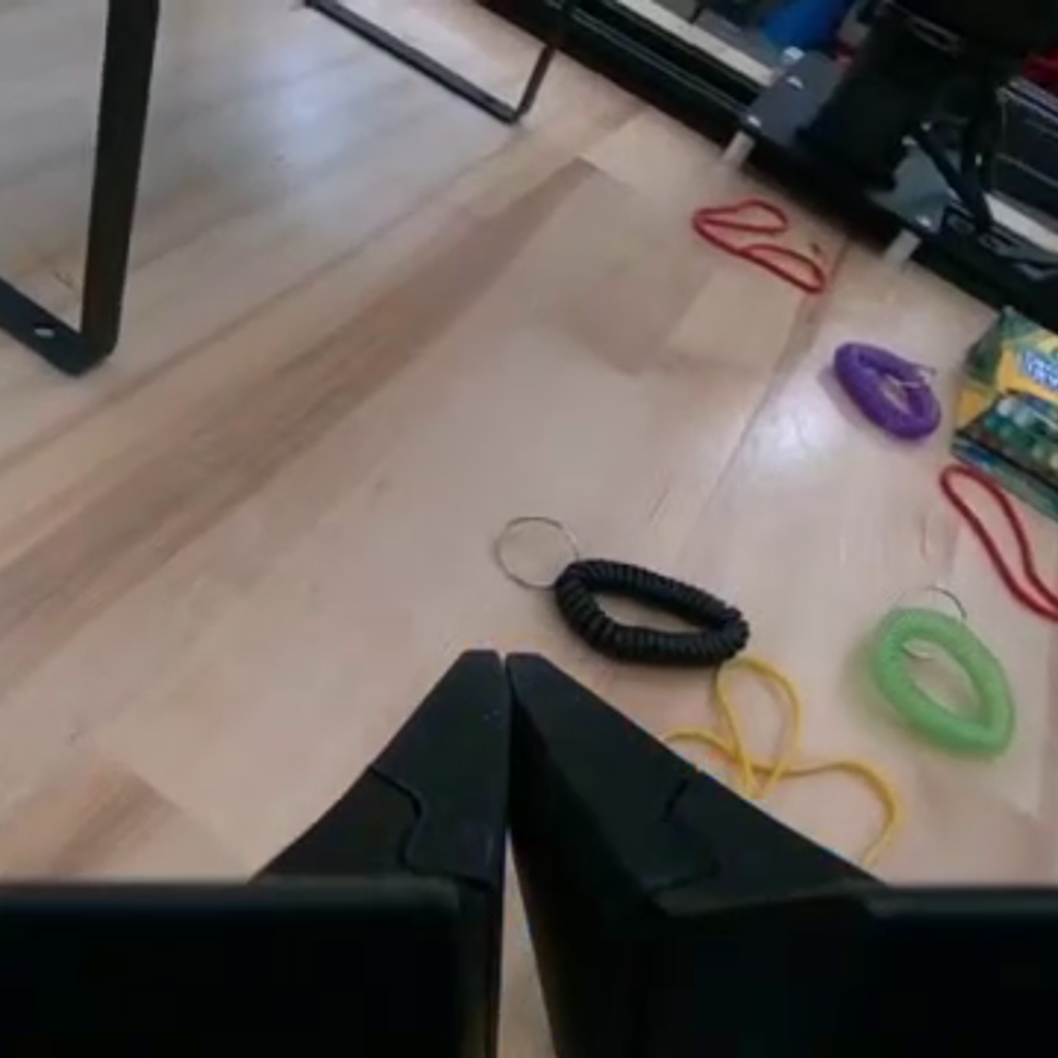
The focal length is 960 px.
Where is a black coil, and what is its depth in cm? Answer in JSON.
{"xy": [598, 577], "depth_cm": 28.4}
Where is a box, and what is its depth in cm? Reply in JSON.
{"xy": [1047, 415], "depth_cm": 41.1}
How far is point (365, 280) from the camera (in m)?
0.35
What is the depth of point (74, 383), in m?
0.27
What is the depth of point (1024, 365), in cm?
43.9
